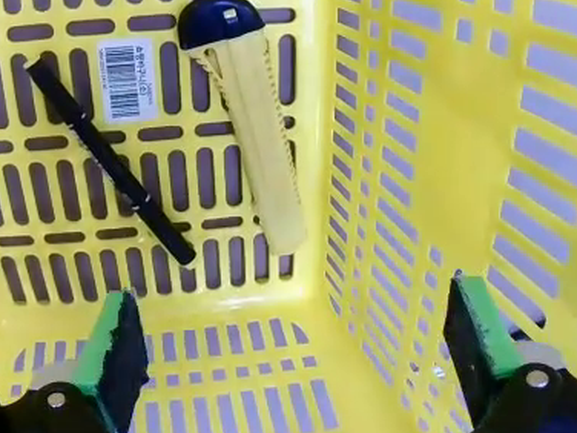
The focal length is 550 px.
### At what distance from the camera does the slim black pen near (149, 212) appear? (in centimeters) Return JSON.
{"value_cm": 26.7}

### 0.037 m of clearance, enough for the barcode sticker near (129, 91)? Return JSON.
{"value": true}

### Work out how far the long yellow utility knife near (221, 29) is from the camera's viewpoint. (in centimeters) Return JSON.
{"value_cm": 23.2}

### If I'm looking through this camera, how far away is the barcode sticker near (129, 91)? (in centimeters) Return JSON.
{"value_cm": 24.9}

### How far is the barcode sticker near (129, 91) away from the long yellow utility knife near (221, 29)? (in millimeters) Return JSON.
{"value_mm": 54}

